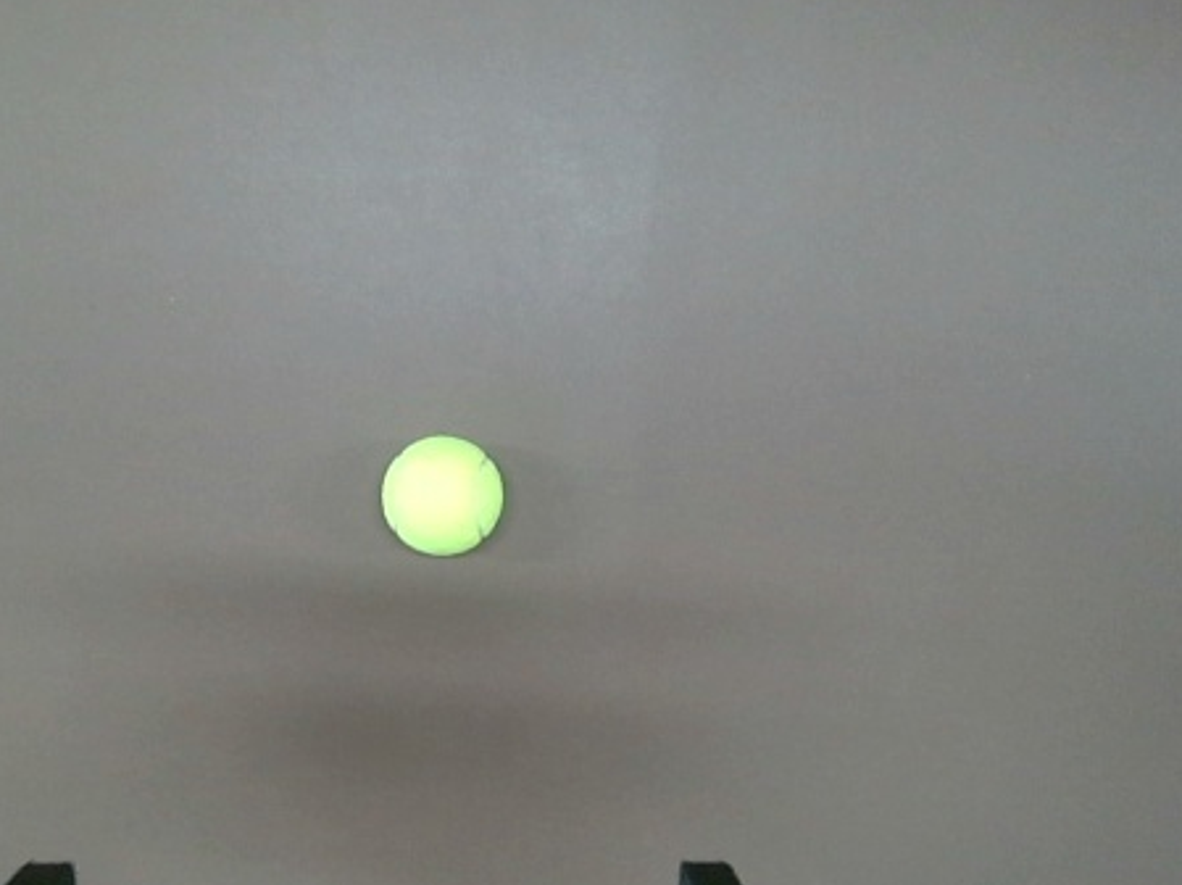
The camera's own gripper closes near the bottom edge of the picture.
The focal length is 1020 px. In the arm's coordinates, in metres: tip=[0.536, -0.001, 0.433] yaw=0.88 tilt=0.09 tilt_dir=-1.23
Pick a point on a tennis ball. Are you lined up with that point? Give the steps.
Tennis ball: at (440, 483)
Where the gripper would land: (460, 490)
Gap right in the image ≈ -0.010 m
Gap up in the image ≈ 0.003 m
Image right, in the arm's axes = (cos(yaw), sin(yaw)) = (cos(0.88), sin(0.88)) = (0.637, 0.771)
Image up, in the arm's axes = (-sin(yaw), cos(yaw)) = (-0.771, 0.637)
Move = gap right × image right + gap up × image up = -0.010 × (0.637, 0.771) + 0.003 × (-0.771, 0.637) = (-0.009, -0.006) m
New position = tip + move = (0.536, -0.001) + (-0.009, -0.006) = (0.527, -0.007) m
Length of the move = √((-0.009)² + (-0.006)²) = 0.011 m
Lined up (within 0.02 m)? 0.011 < 0.02, so yes
